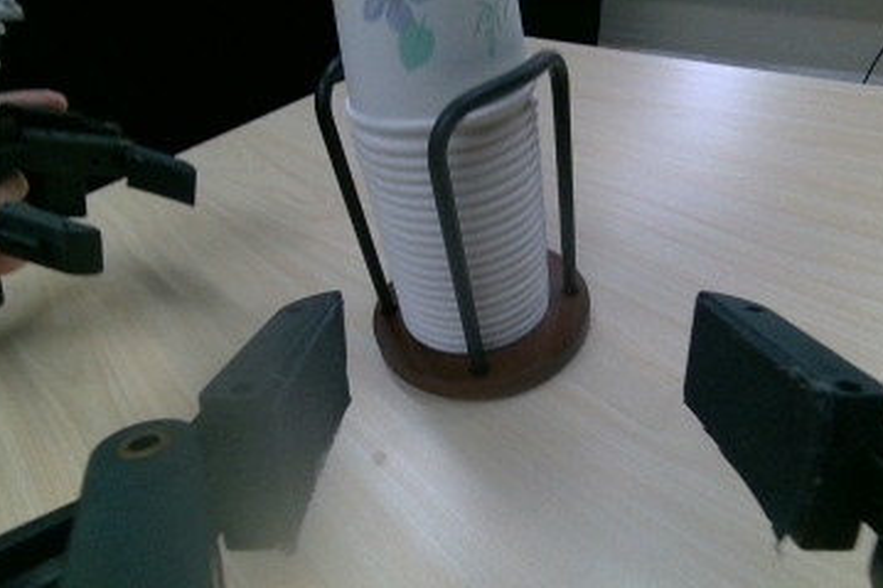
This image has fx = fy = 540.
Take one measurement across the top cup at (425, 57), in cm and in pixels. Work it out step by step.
Actual size ≈ 6.0 cm
Edge pixels: (343, 57), (525, 57)
Size in the image = 525 − 343 = 182 px
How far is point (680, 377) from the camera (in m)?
0.228
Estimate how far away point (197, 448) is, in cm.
6.1
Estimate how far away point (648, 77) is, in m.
0.472
